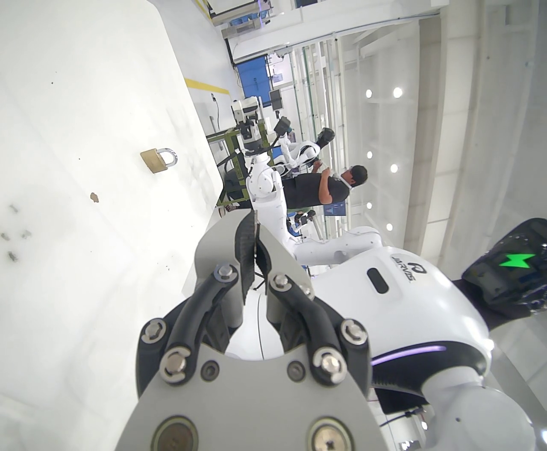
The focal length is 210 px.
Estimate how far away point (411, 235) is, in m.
4.35
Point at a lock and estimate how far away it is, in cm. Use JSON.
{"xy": [152, 159], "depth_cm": 38.9}
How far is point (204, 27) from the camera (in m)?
3.41
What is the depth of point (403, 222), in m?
4.53
